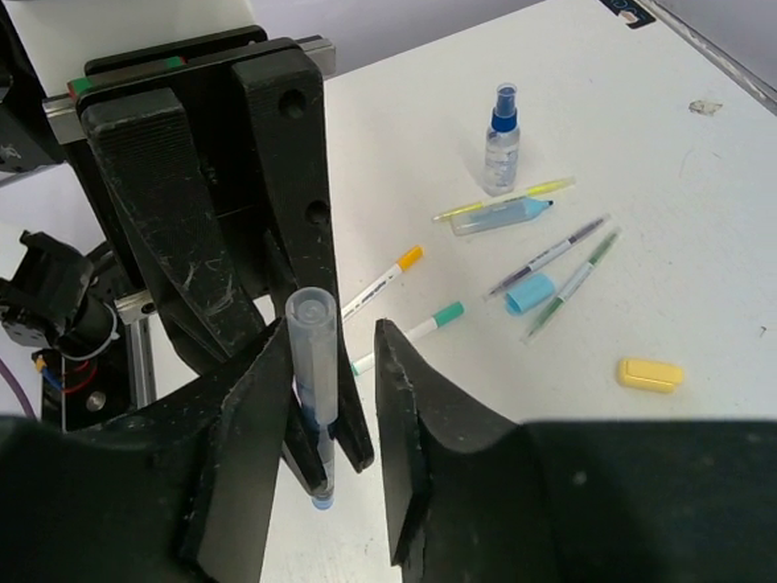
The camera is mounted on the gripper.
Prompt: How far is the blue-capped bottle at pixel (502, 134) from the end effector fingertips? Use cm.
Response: about 38.8 cm

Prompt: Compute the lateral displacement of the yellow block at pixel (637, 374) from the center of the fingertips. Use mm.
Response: right 236 mm

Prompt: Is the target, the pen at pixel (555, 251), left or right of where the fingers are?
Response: right

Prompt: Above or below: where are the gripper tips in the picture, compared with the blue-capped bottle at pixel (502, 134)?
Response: below

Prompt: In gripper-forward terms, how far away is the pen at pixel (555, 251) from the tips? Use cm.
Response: about 25.1 cm

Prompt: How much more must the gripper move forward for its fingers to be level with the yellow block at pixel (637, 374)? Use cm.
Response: about 12.0 cm

